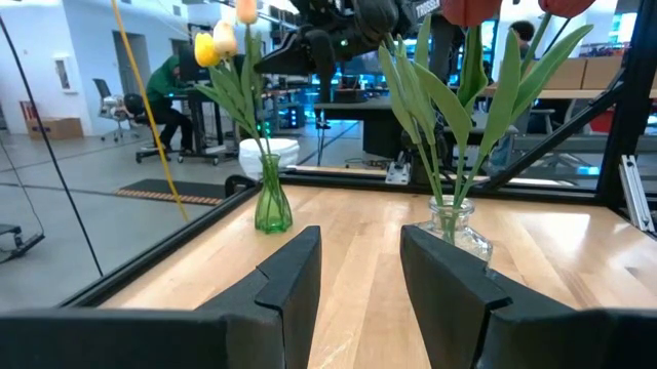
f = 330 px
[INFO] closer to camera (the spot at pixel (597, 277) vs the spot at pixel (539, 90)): the spot at pixel (539, 90)
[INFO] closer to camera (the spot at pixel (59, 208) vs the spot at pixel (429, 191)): the spot at pixel (429, 191)
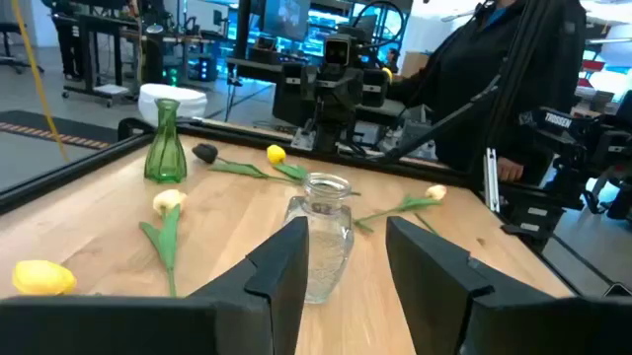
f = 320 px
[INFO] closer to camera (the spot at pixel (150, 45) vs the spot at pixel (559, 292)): the spot at pixel (559, 292)
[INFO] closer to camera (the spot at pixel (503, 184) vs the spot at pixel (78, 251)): the spot at pixel (78, 251)
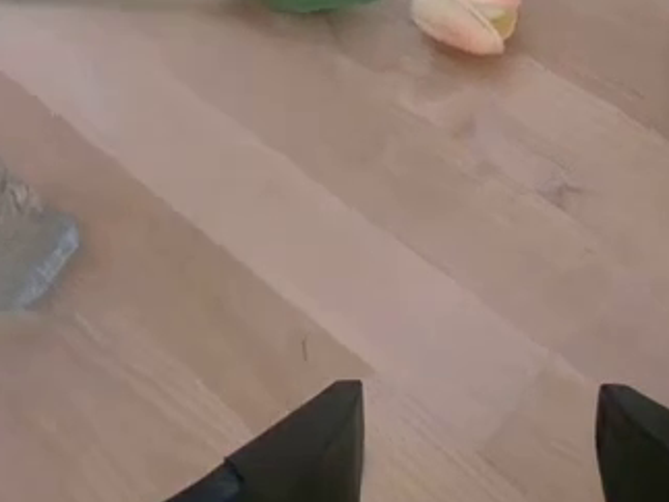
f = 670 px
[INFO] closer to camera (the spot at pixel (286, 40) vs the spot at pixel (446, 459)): the spot at pixel (446, 459)
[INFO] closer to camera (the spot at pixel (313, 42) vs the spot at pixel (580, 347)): the spot at pixel (580, 347)
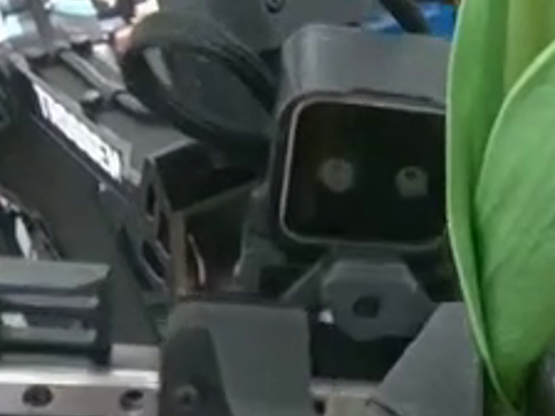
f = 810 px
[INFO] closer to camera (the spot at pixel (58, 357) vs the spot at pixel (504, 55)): the spot at pixel (504, 55)
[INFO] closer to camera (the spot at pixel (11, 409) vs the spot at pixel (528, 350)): the spot at pixel (528, 350)
